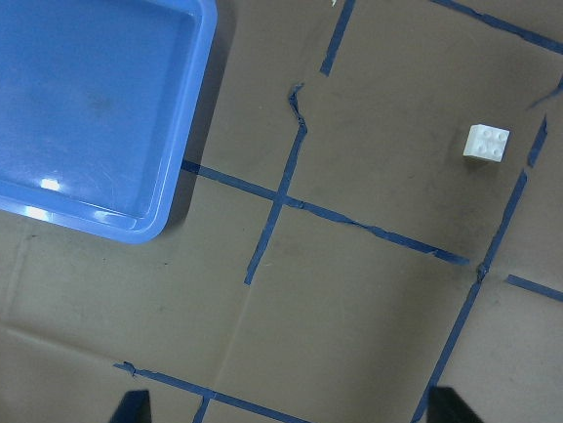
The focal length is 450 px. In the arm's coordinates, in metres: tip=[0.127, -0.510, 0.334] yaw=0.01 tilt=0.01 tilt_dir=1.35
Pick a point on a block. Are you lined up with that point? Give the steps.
Block: pixel (486, 144)
Spot straight below the gripper: (263, 257)
Gap right in the image: about 0.224 m
Gap up in the image: about 0.114 m
Image right, in the arm's axes = (cos(yaw), sin(yaw)) = (cos(0.01), sin(0.01)) = (1.000, 0.010)
Image up, in the arm's axes = (-sin(yaw), cos(yaw)) = (-0.010, 1.000)
Move = gap right * image right + gap up * image up = 0.224 * (1.000, 0.010) + 0.114 * (-0.010, 1.000) = (0.223, 0.116) m
Goal = tip + move = (0.127, -0.510) + (0.223, 0.116) = (0.350, -0.394) m
Length of the move = sqrt(0.223^2 + 0.116^2) = 0.251 m
Lined up (within 0.02 m)? 0.251 >= 0.02, so no
